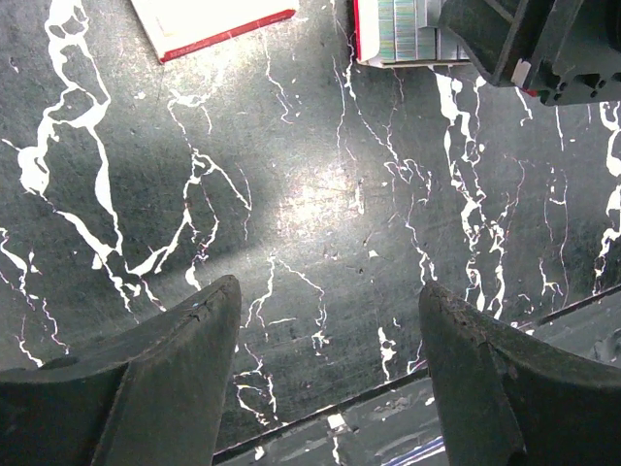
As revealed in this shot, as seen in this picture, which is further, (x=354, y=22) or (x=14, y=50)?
(x=354, y=22)

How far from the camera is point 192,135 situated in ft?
0.69

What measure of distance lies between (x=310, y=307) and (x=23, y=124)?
168 mm

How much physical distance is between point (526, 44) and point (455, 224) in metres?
0.14

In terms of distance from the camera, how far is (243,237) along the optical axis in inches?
9.09

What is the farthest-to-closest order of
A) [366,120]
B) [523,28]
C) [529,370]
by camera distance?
[366,120] → [523,28] → [529,370]

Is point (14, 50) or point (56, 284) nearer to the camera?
point (14, 50)

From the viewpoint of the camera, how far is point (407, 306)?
0.28 meters

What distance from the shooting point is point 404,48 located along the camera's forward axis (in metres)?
0.22

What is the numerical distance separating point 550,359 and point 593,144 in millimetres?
287

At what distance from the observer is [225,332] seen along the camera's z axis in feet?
0.43

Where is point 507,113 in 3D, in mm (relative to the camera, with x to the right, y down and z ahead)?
(128, -77, 264)

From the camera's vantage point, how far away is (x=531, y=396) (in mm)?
63

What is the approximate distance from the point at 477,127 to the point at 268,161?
136 millimetres

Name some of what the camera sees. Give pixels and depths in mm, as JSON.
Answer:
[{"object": "open tray", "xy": [366, 29], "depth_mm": 214}, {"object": "red-and-white box sleeve", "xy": [213, 19], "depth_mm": 186}]

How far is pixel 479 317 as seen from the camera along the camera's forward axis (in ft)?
0.33

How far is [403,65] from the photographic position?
0.23 metres

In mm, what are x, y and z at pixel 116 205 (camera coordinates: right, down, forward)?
(-93, -13, 208)
